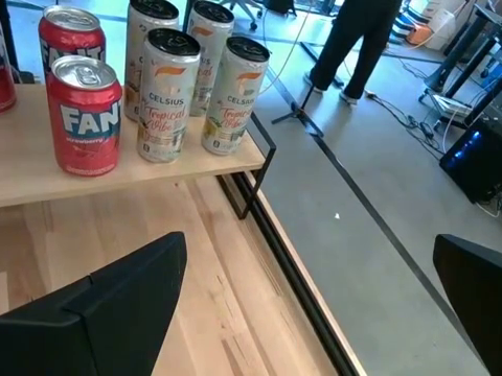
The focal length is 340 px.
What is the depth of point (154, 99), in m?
0.368
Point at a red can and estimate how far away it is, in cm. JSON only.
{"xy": [69, 27], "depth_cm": 36.1}
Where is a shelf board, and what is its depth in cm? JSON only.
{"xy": [4, 172], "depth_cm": 35.3}
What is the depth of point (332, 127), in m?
2.666
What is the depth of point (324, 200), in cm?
206.1
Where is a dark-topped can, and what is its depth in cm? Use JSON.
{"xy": [169, 46], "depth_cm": 34.3}
